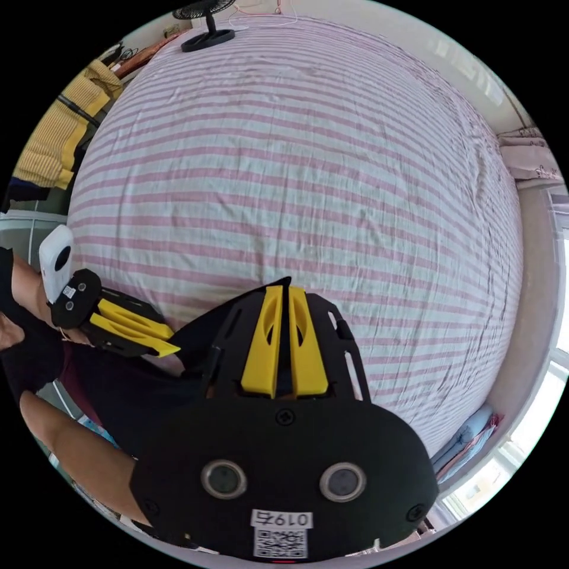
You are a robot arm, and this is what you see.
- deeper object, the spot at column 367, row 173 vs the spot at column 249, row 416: the spot at column 367, row 173
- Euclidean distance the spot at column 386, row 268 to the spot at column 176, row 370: 403mm
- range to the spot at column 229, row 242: 225mm
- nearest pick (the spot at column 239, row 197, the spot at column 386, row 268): the spot at column 239, row 197
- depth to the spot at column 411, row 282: 261mm
